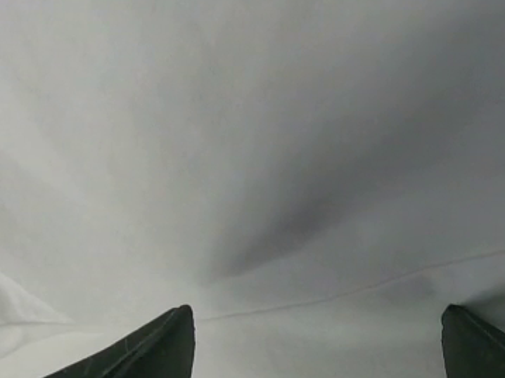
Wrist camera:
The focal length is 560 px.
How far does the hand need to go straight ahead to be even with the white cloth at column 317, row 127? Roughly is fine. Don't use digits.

two centimetres

